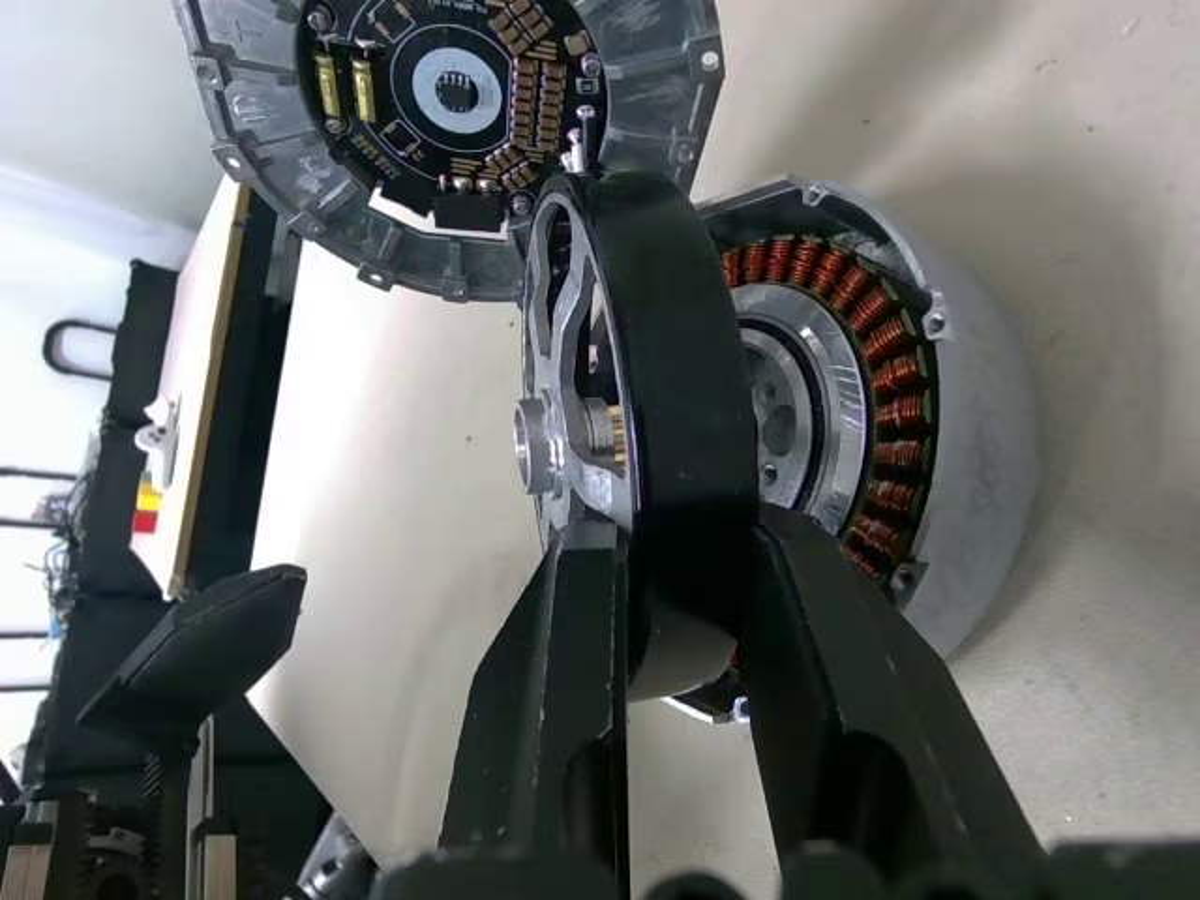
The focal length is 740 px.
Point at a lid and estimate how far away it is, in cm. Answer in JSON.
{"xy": [402, 130], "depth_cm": 12.8}
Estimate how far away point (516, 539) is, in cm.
23.0
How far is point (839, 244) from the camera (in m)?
0.119
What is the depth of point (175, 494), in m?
1.065
